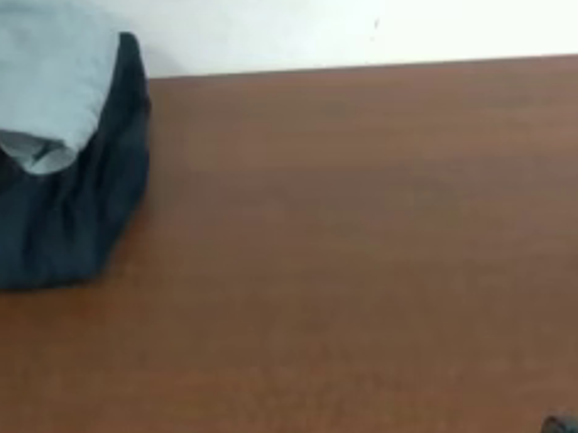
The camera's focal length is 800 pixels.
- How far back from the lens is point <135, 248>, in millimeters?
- 420 mm.
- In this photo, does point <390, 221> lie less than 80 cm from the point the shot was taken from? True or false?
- True.
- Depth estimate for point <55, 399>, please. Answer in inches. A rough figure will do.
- 13 in.
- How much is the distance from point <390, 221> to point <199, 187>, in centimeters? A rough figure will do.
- 11 cm.
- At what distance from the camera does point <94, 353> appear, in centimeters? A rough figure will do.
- 35 cm.
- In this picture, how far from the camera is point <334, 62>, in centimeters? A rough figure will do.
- 63 cm.
